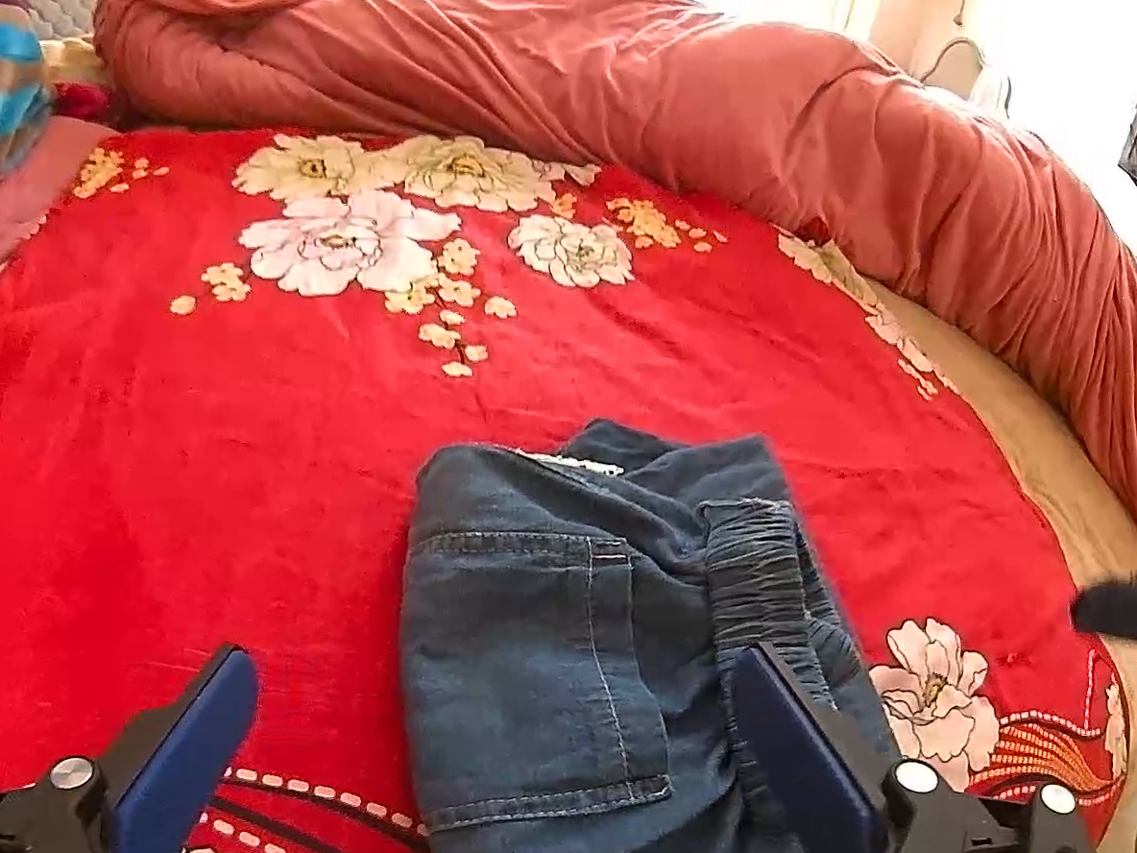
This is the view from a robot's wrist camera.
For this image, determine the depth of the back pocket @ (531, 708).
6.6 inches

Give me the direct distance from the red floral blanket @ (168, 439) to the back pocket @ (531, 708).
8.3 inches

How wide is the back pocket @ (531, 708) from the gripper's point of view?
2.9 inches

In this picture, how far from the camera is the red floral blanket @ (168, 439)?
10.2 inches

